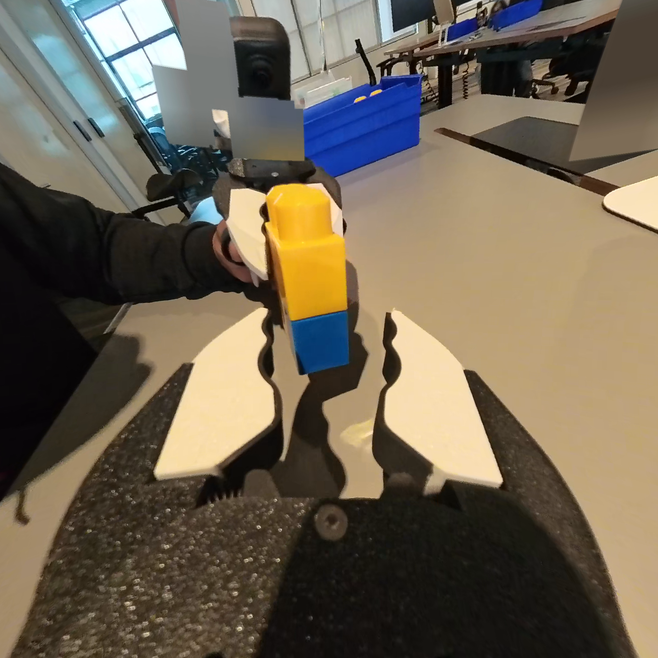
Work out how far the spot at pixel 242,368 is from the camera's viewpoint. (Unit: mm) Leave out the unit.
87
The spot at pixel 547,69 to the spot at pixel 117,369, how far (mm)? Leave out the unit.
4915
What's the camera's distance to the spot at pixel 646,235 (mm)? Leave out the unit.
220
